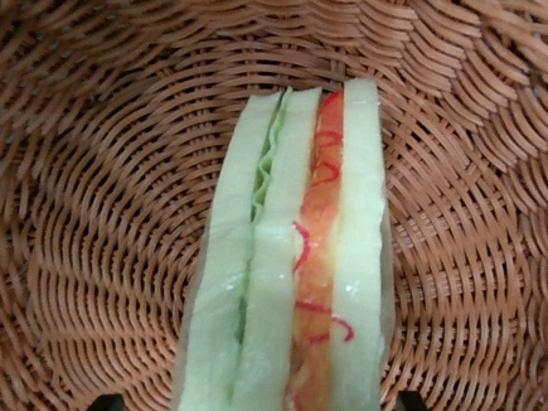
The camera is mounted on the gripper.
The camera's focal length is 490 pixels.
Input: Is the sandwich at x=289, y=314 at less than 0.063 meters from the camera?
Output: no
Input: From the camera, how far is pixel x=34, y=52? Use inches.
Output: Pixel x=34, y=52 sits about 7.2 inches away.
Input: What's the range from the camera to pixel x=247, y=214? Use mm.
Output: About 144 millimeters.
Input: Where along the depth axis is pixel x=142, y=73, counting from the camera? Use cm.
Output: That's 20.1 centimeters.
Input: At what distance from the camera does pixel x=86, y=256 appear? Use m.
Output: Roughly 0.219 meters.
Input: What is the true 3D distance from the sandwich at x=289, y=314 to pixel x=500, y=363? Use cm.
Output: Best guess: 11.9 centimeters.
